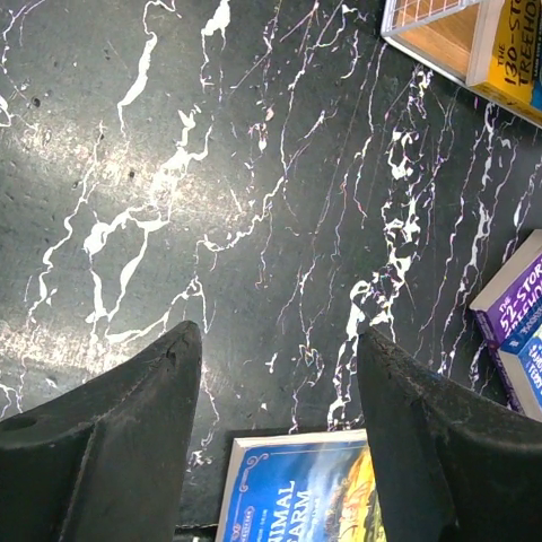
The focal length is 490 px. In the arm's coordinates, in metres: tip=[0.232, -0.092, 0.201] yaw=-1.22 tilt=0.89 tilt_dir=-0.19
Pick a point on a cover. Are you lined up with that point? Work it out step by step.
Cover: at (305, 488)
Spot straight below the gripper: (118, 266)
Gap right in the picture ≈ 0.140 m
Gap up in the picture ≈ -0.193 m
Picture right, in the arm's axes = (cos(yaw), sin(yaw)) = (cos(-1.22), sin(-1.22)) = (0.344, -0.939)
Picture up, in the arm's axes = (-sin(yaw), cos(yaw)) = (0.939, 0.344)
Move = gap right × picture right + gap up × picture up = 0.140 × (0.344, -0.939) + (-0.193) × (0.939, 0.344) = (-0.133, -0.198) m
Goal = tip + move = (0.232, -0.092) + (-0.133, -0.198) = (0.099, -0.290) m
Length of the move = √((-0.133)² + (-0.198)²) = 0.239 m
Lined up (within 0.02 m)? 0.239 ≥ 0.02, so no
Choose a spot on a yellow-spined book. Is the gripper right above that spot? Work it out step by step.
Yellow-spined book: at (510, 76)
Spot straight below the gripper: (118, 266)
Gap right in the picture ≈ 0.333 m
Gap up in the picture ≈ 0.153 m
Picture right, in the arm's axes = (cos(yaw), sin(yaw)) = (cos(-1.22), sin(-1.22)) = (0.344, -0.939)
Picture up, in the arm's axes = (-sin(yaw), cos(yaw)) = (0.939, 0.344)
Move = gap right × picture right + gap up × picture up = 0.333 × (0.344, -0.939) + 0.153 × (0.939, 0.344) = (0.258, -0.260) m
Goal = tip + move = (0.232, -0.092) + (0.258, -0.260) = (0.490, -0.352) m
Length of the move = √(0.258² + (-0.260)²) = 0.366 m
Lined up (within 0.02 m)? 0.366 ≥ 0.02, so no
